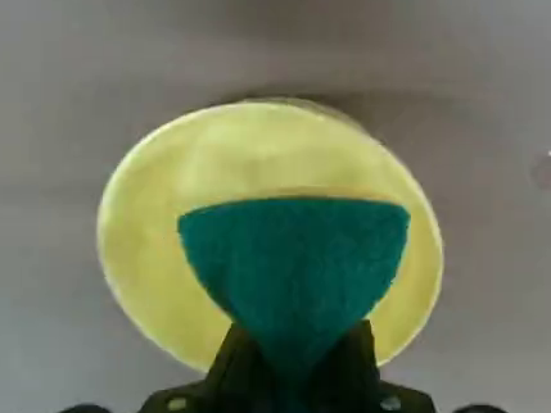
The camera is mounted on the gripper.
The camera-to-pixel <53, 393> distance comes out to 293 millimeters.
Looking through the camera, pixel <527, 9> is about 162 millimeters away.
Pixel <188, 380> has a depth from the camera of 274 millimeters.
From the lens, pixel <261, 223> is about 131 millimeters away.
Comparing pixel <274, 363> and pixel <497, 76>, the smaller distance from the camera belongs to pixel <274, 363>.
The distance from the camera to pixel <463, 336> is 234 millimeters.
